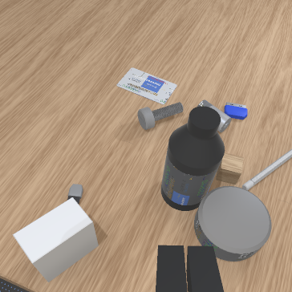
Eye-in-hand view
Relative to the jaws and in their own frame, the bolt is 0.8 in left, 0.5 in up and 12.5 in forward.
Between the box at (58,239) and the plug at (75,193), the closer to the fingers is the box.
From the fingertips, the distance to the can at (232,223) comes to 7.8 in.
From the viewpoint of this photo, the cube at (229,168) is 15.3 in away.
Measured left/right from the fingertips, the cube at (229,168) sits 2.8 in right.
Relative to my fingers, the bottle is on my right.
